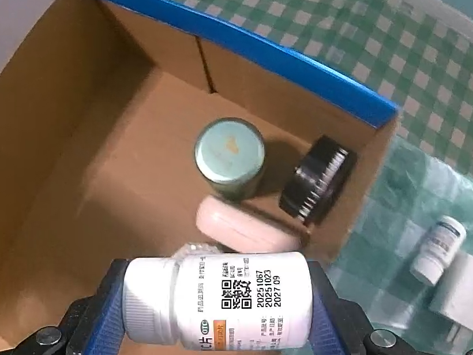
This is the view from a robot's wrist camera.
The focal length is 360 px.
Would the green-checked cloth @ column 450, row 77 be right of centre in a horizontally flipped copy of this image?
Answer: no
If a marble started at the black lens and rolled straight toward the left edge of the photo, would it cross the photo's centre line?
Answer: yes
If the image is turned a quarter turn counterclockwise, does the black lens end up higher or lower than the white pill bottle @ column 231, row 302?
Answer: higher
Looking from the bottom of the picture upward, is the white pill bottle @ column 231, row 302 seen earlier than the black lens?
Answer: yes
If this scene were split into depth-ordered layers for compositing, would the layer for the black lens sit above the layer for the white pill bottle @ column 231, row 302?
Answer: no
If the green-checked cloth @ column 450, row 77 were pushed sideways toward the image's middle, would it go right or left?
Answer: left
